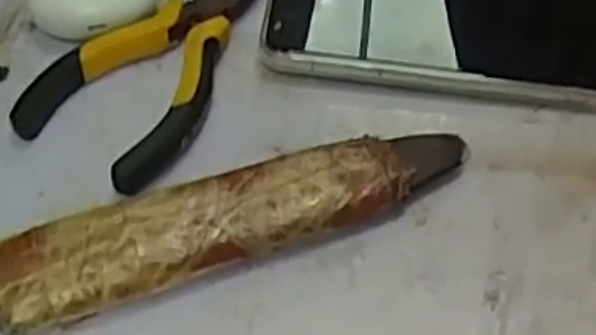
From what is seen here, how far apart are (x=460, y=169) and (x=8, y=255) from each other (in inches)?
7.08

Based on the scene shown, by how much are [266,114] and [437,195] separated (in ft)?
0.27

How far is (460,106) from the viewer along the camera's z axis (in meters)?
0.39

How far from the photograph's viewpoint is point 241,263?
0.33 meters

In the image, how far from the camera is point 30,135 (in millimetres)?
376

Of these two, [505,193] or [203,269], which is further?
[505,193]

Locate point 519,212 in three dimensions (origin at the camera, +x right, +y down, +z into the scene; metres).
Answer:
(0.089, 0.018, 0.356)

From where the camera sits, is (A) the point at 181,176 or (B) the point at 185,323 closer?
(B) the point at 185,323

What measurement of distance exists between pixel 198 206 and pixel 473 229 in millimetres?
109

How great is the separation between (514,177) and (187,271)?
141 millimetres

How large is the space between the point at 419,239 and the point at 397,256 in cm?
1.3

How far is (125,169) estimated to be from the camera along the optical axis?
1.156 feet

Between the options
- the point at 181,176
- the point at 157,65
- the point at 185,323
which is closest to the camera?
the point at 185,323

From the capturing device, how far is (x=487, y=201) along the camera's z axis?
0.36 meters

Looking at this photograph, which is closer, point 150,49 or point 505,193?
point 505,193

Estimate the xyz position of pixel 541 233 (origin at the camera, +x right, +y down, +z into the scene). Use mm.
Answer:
(96, 26, 349)

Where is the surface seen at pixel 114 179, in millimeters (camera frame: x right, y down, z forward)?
(-73, 5, 354)

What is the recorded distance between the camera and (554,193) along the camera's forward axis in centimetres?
36.3

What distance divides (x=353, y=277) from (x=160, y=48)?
14.8 centimetres

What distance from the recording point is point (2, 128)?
38.0cm

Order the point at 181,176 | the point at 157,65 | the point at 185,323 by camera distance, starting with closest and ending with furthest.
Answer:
the point at 185,323 < the point at 181,176 < the point at 157,65

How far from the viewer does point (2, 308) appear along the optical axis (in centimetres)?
31.1

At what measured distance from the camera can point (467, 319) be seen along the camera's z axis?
32.5 centimetres
